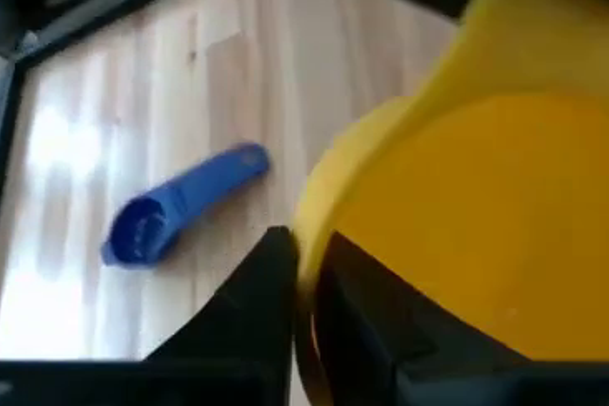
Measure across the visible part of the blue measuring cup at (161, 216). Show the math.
Physical span ~ 13.0 cm
Edges: (107, 262), (249, 143)
Span in the image = sqrt((249 - 107)**2 + (262 - 143)**2) = 185 px
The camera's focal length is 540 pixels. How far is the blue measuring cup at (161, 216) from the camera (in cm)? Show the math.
Distance = focal length * physical span / span in the image = 540 * 13.0 / 185 = 37.9 cm
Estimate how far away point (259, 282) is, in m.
0.078
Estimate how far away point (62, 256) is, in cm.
44.0
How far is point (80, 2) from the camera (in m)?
0.570
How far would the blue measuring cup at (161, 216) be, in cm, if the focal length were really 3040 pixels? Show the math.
Distance = focal length * physical span / span in the image = 3040 * 13.0 / 185 = 213.6 cm
